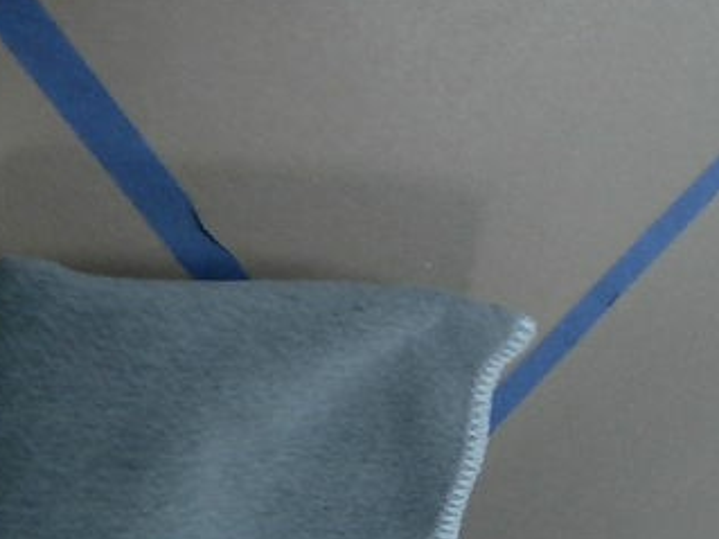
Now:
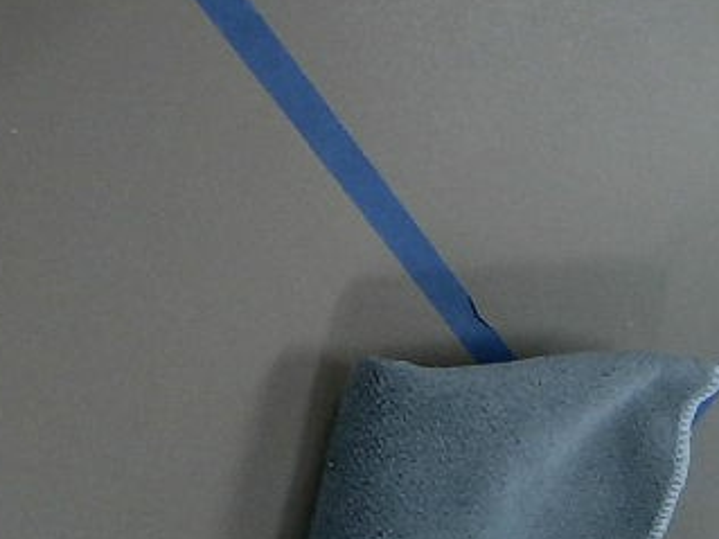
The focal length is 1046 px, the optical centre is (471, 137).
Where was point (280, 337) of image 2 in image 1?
out of view
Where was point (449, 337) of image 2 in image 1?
[159, 251]
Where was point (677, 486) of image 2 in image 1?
[469, 472]
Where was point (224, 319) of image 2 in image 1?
out of view
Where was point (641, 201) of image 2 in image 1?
[444, 106]
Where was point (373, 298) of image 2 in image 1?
[42, 186]
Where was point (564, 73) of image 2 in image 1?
out of view
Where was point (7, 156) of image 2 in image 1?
out of view
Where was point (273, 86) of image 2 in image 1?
out of view
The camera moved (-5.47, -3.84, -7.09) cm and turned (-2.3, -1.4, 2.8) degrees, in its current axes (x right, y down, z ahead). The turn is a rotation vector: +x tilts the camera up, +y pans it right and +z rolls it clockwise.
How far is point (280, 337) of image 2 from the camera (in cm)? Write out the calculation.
In image 1: out of view, so can't triangulate
Depth by eye ~ 27.4 cm
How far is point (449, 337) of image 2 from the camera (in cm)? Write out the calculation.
In image 1: (159, 251)
Lens distortion: small
With the camera's turn undone = (159, 251) rotated by (2.3, 1.4, -2.8) degrees = (193, 222)
Shift in x = 193 - 449 = -256 px
Pixels from centre = 193 - 471 = -278 px
Depth = (focal length * move right - pixels from centre * move ahead) / shift = (1046 * (-5.47) - (-278) * (-7.09)) / (-256) = (-5721.62 - 1971.02) / (-256) = -7692.64 / (-256) = 30.0 cm
